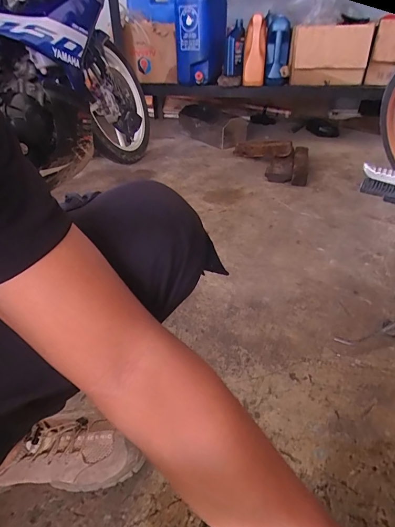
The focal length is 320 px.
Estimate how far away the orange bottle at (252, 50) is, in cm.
142.2
